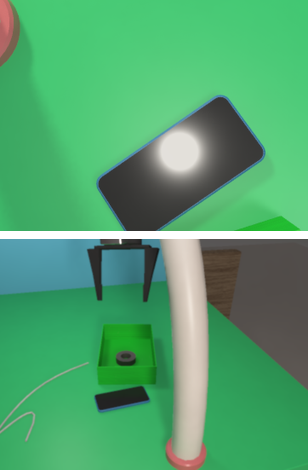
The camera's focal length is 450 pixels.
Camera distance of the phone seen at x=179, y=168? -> 40.0 centimeters
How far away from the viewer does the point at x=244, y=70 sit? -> 41.1 centimeters
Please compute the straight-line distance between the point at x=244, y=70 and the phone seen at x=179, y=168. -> 10.5 centimeters
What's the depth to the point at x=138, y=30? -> 41.8 centimeters
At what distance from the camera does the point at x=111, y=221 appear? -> 40.9 centimeters
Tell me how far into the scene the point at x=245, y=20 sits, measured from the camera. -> 41.3 centimeters
